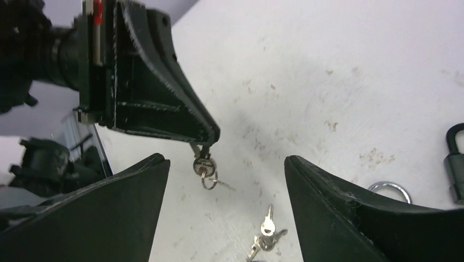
For avoiding the black padlock, which lateral direction is correct for the gripper?
left
Ignoring horizontal offset, is the thin key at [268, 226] down or up from the black padlock in the frame?
down
with the gripper stationary, does the thin key need to move left to line up with it? Answer yes or no.
yes
